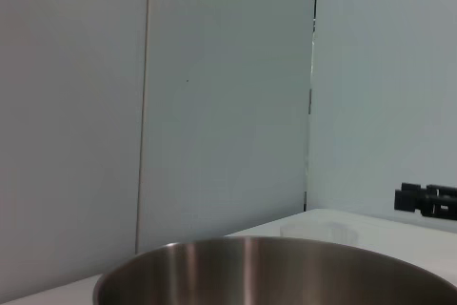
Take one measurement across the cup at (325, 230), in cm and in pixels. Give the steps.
Physical size ≈ 9.9 cm
Opposite edges: (283, 225), (357, 235)
Size in the image = √((357 − 283)² + (235 − 225)²) = 75 px
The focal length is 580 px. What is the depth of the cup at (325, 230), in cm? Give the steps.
Distance from the camera = focal length × physical size / size in the image = 580 × 9.9 / 75 = 76.6 cm
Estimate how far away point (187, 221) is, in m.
0.732
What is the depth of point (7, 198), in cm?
53.0
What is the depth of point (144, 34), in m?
0.652
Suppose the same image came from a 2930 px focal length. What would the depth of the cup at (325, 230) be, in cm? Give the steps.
Distance from the camera = focal length × physical size / size in the image = 2930 × 9.9 / 75 = 386.8 cm
